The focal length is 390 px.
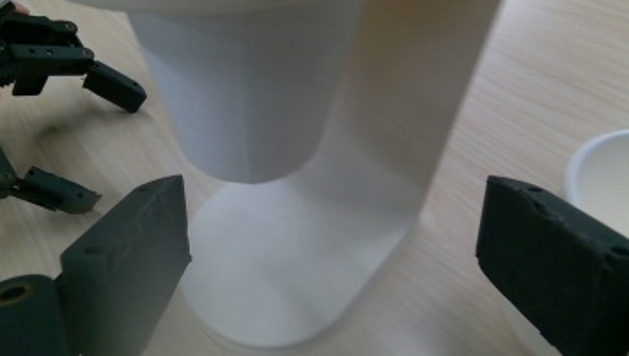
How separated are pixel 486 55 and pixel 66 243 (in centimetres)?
33.4

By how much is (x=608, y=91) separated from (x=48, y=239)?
15.56 inches

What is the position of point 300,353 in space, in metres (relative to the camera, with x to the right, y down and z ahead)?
(-0.007, 0.085, 0.186)

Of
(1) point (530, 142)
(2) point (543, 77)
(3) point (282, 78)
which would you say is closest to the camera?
(3) point (282, 78)

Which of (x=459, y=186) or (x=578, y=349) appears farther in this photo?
(x=459, y=186)

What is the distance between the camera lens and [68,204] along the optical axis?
0.211 meters

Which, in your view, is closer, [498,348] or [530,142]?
[498,348]

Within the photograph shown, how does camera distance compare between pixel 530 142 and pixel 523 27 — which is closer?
pixel 530 142

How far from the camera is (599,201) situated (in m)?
0.143

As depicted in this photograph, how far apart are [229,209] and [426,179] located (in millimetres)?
112

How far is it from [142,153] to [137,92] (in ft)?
0.147

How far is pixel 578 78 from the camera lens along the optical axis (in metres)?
0.300

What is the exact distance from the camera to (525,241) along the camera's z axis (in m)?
0.084

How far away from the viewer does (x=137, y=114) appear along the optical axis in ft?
0.940

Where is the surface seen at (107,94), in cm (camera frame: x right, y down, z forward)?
(-15.0, -6.0, 27.0)

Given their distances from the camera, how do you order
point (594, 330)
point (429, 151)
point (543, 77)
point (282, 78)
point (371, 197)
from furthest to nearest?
point (543, 77) → point (371, 197) → point (429, 151) → point (282, 78) → point (594, 330)

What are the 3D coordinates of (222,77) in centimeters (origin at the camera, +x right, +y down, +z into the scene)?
(-2.2, -2.4, 9.2)

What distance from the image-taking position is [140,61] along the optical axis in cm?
32.4

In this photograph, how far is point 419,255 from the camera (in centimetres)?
21.6

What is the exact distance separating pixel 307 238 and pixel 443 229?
7.9cm

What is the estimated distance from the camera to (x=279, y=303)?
19.2 cm

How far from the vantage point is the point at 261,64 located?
9.0 cm

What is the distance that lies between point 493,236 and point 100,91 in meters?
0.272
